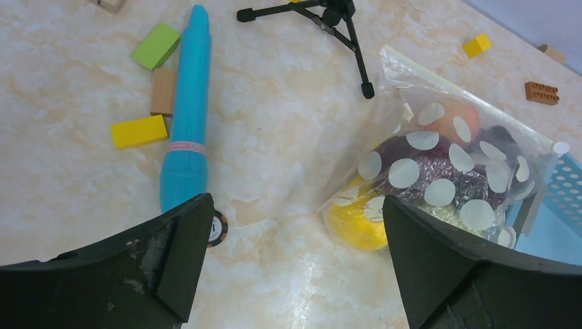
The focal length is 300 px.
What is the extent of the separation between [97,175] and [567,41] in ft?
2.55

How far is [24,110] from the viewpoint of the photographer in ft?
0.92

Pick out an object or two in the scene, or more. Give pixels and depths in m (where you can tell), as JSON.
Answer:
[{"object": "dark red apple", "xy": [418, 168], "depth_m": 0.273}, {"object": "chip", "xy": [216, 228]}, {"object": "blue pen", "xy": [185, 116], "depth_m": 0.293}]

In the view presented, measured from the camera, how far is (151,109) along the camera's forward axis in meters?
0.30

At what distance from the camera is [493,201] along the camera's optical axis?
0.28 meters

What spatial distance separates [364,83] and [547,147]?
24.5 centimetres

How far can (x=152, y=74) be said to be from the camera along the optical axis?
32.4 cm

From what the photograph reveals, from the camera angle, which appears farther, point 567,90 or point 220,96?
point 567,90

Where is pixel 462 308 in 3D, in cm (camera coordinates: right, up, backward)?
(4.4, -3.8, -7.7)

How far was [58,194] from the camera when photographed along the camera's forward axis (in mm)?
277

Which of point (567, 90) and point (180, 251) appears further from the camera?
point (567, 90)

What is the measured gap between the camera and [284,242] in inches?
13.15

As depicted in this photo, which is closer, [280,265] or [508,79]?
[280,265]

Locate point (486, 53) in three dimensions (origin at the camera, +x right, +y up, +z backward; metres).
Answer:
(0.326, 0.190, -0.500)

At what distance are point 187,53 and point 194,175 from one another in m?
0.13

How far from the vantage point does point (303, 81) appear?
1.248 feet

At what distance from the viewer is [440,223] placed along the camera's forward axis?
105mm

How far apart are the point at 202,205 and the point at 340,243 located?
0.25 m
